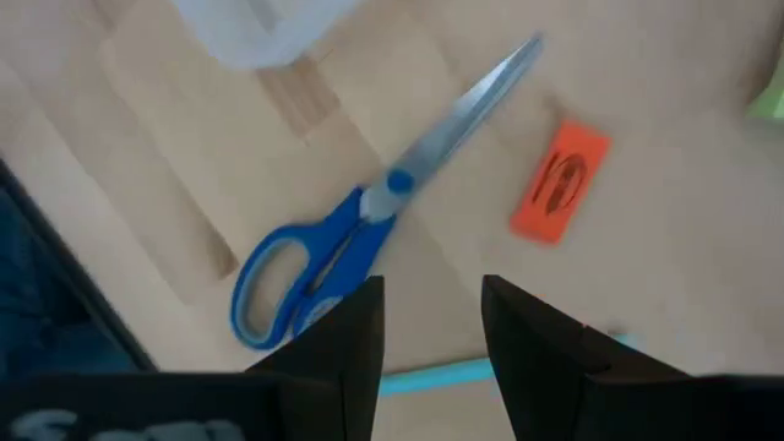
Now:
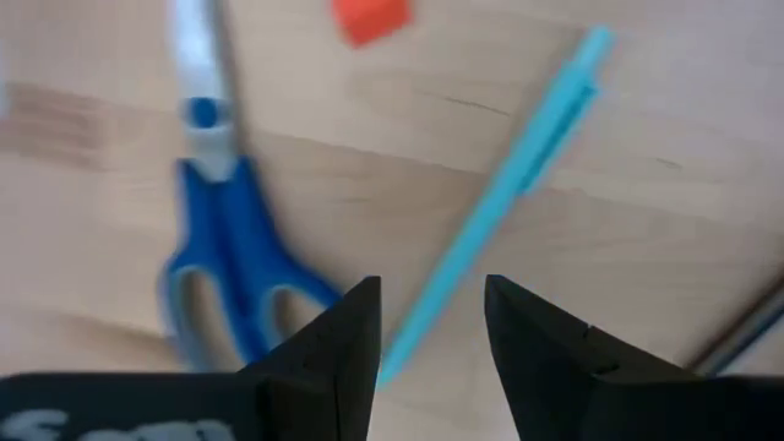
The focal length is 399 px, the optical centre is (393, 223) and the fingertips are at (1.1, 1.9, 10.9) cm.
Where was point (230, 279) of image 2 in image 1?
[315, 270]
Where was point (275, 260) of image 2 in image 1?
[349, 281]
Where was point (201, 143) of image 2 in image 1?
[379, 192]
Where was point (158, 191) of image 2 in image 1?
[323, 182]
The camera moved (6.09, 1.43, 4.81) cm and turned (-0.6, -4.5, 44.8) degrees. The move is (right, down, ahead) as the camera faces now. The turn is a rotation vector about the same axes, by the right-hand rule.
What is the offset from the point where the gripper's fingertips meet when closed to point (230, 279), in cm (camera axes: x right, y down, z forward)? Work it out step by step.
In image 1: (315, 270)
Lens distortion: small
Without the rotation = (315, 270) rotated by (0.6, 4.5, -44.8) degrees = (398, 295)
Disparity in x = 398 - 230 = 168 px
Pixels from centre = 398 - 393 = 5 px
Depth = (focal length × move right - pixels from centre × move ahead) / disparity = (399 × 6.09 - 5 × 4.81) / 168 = (2429.91 - 24.05) / 168 = 2405.86 / 168 = 14.3 cm
Right of the camera = (x - centre x) × depth / focal length = (230 - 393) × 14.3 / 399 = -5.8 cm
Down from the camera = (y - centre y) × depth / focal length = (279 - 223) × 14.3 / 399 = 2.0 cm
From the fingertips = (right, down, depth) - fingertips = (-5.8, 2.0, 14.3) - (1.1, 1.9, 10.9) = (-6.9, 0.1, 3.4) cm
Between the fingers? no
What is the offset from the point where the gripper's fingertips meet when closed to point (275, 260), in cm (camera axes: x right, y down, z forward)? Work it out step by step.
In image 1: (349, 281)
Lens distortion: small
Without the rotation = (349, 281) rotated by (0.6, 4.5, -44.8) degrees = (429, 280)
Disparity in x = 429 - 275 = 154 px
Pixels from centre = 429 - 393 = 36 px
Depth = (focal length × move right - pixels from centre × move ahead) / disparity = (399 × 6.09 - 36 × 4.81) / 154 = (2429.91 - 173.16) / 154 = 2256.75 / 154 = 14.7 cm
Right of the camera = (x - centre x) × depth / focal length = (275 - 393) × 14.7 / 399 = -4.3 cm
Down from the camera = (y - centre y) × depth / focal length = (260 - 223) × 14.7 / 399 = 1.4 cm
From the fingertips = (right, down, depth) - fingertips = (-4.3, 1.4, 14.7) - (1.1, 1.9, 10.9) = (-5.4, -0.5, 3.8) cm
Between the fingers? no
